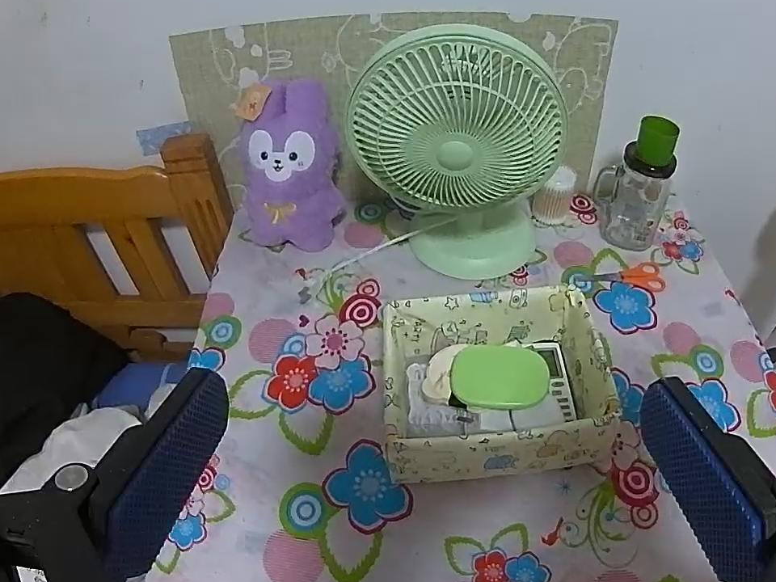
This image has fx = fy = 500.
1. Taking the purple plush rabbit located at (288,145) as the fixed target, in which direction, right or left, must the green oval lid located at (491,375) travel within the frame?
1) right
2) left
2) left
2. For reaching the purple plush rabbit located at (288,145), does the green oval lid located at (491,375) go up or down in the picture?
1) up
2) down
1) up
3. Which way, left or right, should the yellow patterned box located at (540,314) be dragged across the image to reach the purple plush rabbit located at (288,145)?
1) left
2) right
1) left
4. From the camera's view, to reach the green desk fan located at (455,120), which way must the purple plush rabbit located at (288,145) travel horizontally?
1) right
2) left
1) right
